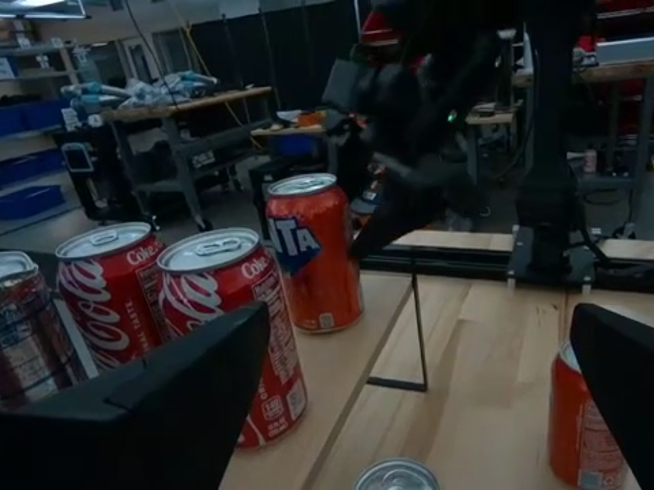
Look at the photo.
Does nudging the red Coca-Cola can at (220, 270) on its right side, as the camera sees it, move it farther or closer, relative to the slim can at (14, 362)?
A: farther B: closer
B
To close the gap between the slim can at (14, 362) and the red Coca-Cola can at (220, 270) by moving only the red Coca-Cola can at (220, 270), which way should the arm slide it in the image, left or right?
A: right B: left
B
